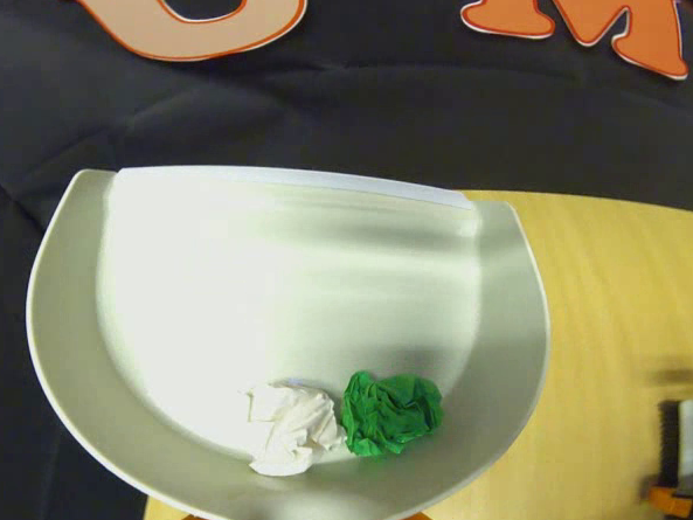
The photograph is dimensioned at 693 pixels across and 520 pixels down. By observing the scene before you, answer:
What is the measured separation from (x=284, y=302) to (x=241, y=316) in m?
0.019

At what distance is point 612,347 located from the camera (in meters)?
0.421

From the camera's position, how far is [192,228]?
154mm

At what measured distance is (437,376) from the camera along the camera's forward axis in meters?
0.150

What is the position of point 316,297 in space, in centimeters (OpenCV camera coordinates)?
(-1.3, 1.8, 15.6)

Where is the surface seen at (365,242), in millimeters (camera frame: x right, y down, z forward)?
(8, -9, 166)

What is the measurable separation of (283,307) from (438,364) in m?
0.072

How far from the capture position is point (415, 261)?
17.0 centimetres

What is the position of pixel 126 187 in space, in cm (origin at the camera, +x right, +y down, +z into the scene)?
(-9.9, -4.3, 15.0)

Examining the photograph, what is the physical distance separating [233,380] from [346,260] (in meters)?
0.075

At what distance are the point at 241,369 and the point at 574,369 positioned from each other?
45.1 cm

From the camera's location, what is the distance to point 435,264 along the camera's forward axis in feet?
0.561

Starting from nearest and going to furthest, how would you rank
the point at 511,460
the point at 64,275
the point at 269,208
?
the point at 64,275 < the point at 269,208 < the point at 511,460

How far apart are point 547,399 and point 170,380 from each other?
438 millimetres

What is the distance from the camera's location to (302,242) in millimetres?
162

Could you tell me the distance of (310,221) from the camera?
16.2 cm

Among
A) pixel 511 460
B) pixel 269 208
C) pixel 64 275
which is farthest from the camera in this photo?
pixel 511 460

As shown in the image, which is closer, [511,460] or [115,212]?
[115,212]

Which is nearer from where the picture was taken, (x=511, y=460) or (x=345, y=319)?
(x=345, y=319)

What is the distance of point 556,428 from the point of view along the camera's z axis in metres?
0.361

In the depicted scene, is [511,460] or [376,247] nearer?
[376,247]

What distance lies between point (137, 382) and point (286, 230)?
0.095m

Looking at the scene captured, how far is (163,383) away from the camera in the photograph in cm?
12.6
